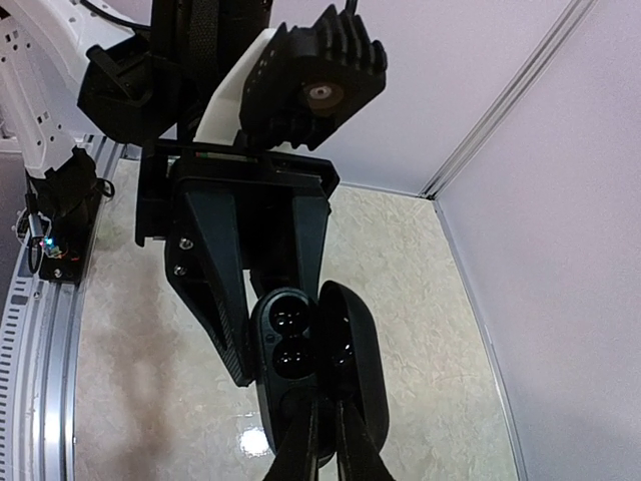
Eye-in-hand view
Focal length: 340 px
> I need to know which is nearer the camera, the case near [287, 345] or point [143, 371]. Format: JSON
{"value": "case near [287, 345]"}
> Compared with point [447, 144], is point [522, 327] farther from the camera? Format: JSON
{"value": false}
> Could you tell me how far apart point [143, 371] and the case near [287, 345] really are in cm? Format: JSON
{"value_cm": 37.1}
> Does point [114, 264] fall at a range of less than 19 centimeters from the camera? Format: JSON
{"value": false}
